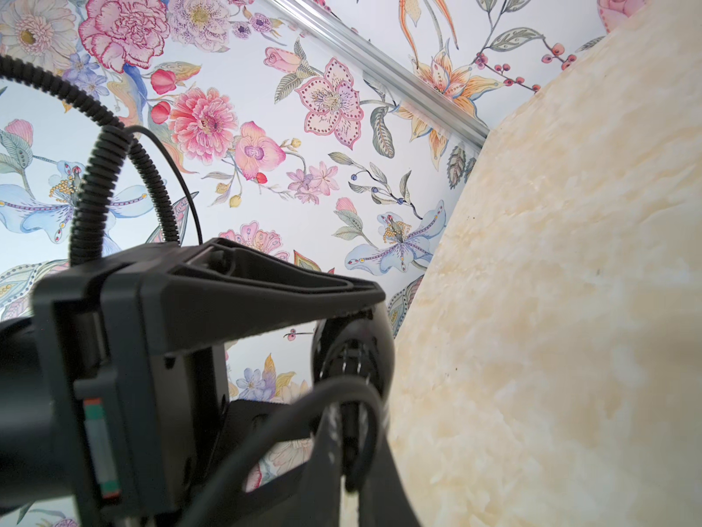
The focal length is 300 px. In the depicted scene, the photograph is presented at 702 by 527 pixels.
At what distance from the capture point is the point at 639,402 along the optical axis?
163mm

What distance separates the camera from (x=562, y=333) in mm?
225

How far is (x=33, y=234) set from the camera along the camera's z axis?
1.496 feet

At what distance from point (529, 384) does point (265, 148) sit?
52.6 centimetres

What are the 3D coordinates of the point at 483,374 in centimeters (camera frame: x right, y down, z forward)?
(12.3, 9.6, 27.9)

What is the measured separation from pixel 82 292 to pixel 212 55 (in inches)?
24.74

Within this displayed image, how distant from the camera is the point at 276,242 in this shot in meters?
0.545

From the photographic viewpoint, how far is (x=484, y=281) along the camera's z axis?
35.4cm

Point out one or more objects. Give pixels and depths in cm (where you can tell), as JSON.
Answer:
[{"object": "black plug", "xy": [352, 424], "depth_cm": 9.3}, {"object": "black cable", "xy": [283, 424]}]

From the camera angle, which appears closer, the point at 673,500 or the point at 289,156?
the point at 673,500

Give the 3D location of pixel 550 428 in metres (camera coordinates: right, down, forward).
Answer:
(0.132, 0.101, 0.200)

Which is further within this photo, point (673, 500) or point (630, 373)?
point (630, 373)

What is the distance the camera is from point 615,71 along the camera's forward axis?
32.3 centimetres

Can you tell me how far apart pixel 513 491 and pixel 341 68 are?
2.125 ft

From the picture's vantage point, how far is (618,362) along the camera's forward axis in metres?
0.182

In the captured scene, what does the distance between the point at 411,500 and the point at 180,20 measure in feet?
2.507

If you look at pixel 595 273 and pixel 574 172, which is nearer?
pixel 595 273

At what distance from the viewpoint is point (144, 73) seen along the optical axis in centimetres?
50.7
